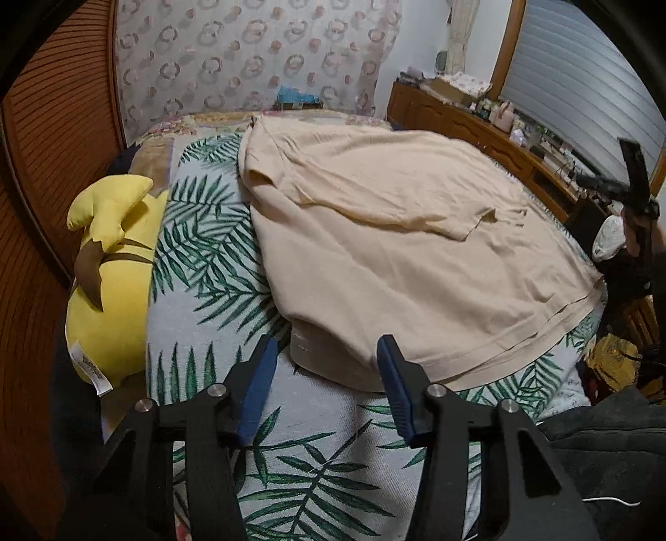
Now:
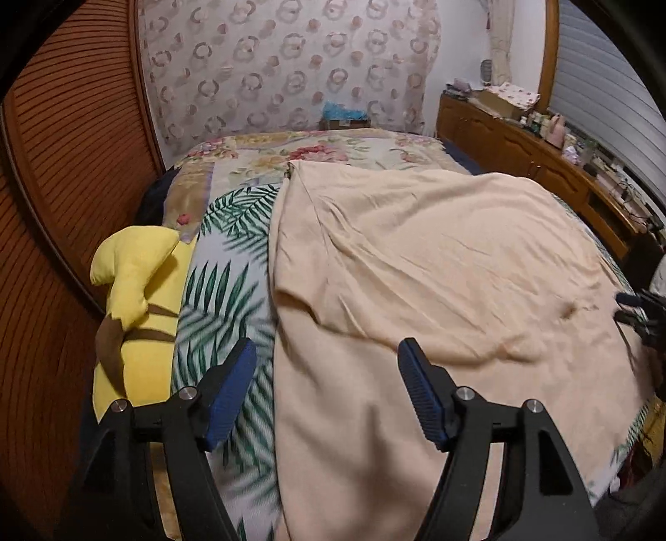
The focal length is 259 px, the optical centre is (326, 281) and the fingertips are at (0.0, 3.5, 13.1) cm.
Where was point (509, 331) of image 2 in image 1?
[429, 212]
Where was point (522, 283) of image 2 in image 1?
[443, 195]
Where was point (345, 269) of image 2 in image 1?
[296, 172]
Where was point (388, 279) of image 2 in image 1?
[330, 178]
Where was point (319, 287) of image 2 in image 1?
[278, 175]
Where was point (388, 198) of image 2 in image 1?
[330, 136]
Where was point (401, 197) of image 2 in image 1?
[340, 137]
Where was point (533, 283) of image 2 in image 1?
[453, 196]
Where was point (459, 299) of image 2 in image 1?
[385, 193]
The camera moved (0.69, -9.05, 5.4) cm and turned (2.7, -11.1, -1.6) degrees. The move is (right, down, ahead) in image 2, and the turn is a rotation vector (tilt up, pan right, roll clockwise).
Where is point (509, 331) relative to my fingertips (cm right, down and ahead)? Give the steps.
In image 1: (429, 212)
Lens distortion: too large to triangulate
Depth ~ 16.5 cm
Right of the camera ~ 14.6 cm
Down from the camera ~ 4.0 cm
From the fingertips = (right, down, depth) - fingertips = (14.6, 4.0, 16.5) - (0.0, 3.5, 13.1) = (14.6, 0.5, 3.4) cm
Would the fingertips close on that exact spot? no
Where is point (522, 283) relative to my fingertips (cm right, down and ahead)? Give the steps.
In image 1: (443, 195)
Lens distortion: too large to triangulate
Depth ~ 19.9 cm
Right of the camera ~ 19.1 cm
Down from the camera ~ 0.2 cm
From the fingertips = (right, down, depth) - fingertips = (19.1, 0.2, 19.9) - (0.0, 3.5, 13.1) = (19.1, -3.3, 6.8) cm
Would the fingertips close on that exact spot? no
